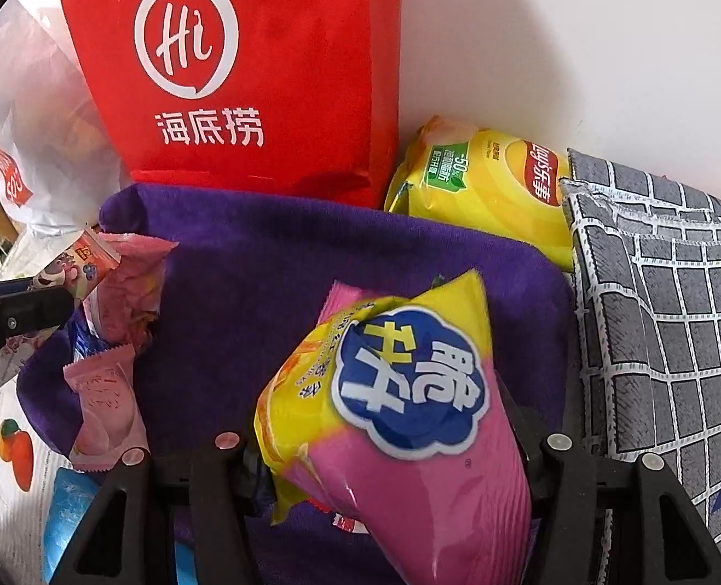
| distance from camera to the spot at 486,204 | 202 mm. |
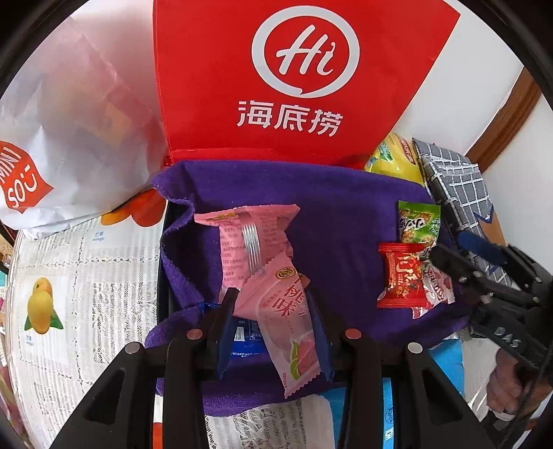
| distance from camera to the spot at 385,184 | 242 mm. |
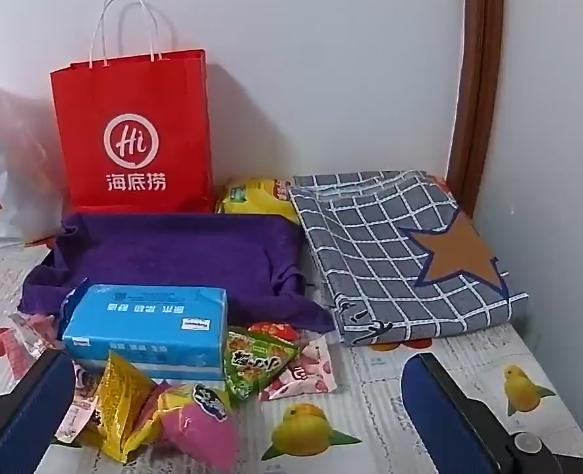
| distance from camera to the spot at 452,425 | 78 mm. |
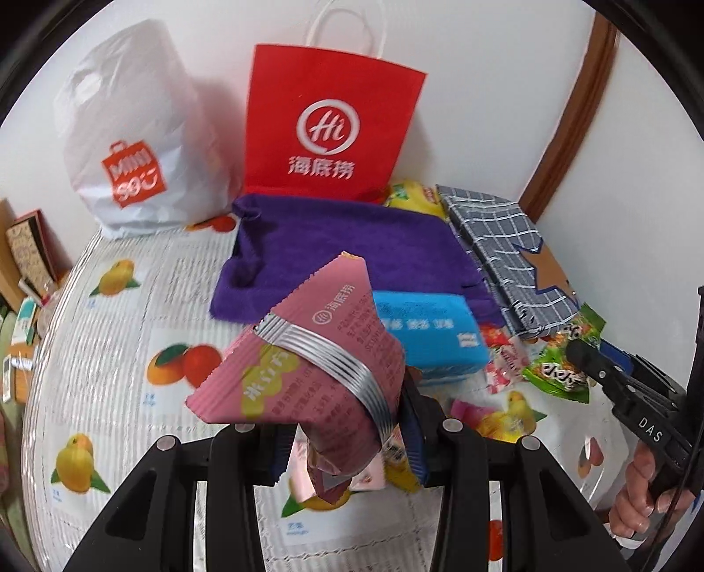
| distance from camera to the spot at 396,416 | 93 mm. |
